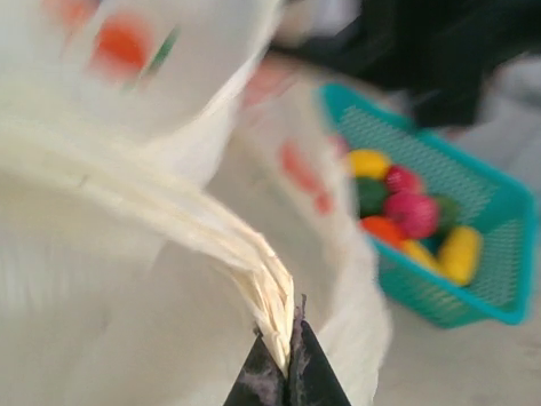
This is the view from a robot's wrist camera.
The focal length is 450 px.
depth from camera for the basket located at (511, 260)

About 54.9 cm

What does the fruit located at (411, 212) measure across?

About 7.3 cm

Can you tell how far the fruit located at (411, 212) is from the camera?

About 58.4 cm

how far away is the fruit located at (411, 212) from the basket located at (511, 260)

About 13.4 cm

